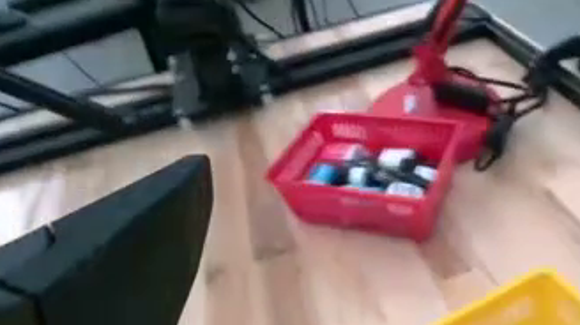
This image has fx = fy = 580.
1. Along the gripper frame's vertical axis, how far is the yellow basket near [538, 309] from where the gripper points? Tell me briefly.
20.3 centimetres down.
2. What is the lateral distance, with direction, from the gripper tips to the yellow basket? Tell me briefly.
About 10.1 centimetres to the right, I think.
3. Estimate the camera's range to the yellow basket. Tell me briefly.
That's 35.9 centimetres.
